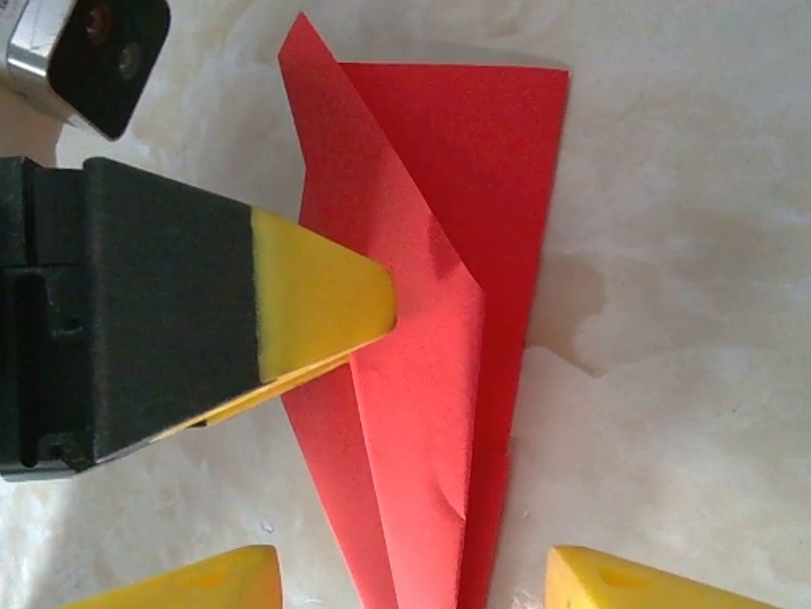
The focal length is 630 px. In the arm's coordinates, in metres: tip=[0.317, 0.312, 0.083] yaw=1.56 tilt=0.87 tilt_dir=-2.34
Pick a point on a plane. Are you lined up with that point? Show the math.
Plane: at (434, 347)
Where the gripper would land, going straight down: (611, 514)
Error right in the image: about -0.040 m
Error up in the image: about 0.041 m
Image right, in the arm's axes = (cos(yaw), sin(yaw)) = (cos(1.56), sin(1.56)) = (0.011, 1.000)
Image up, in the arm's axes = (-sin(yaw), cos(yaw)) = (-1.000, 0.011)
Move = error right * image right + error up * image up = -0.040 * (0.011, 1.000) + 0.041 * (-1.000, 0.011) = (-0.041, -0.040) m
Target = tip + move = (0.317, 0.312) + (-0.041, -0.040) = (0.276, 0.272) m
Distance to move = sqrt((-0.041)^2 + (-0.040)^2) = 0.057 m
Lined up (within 0.02 m)? 0.057 >= 0.02, so no
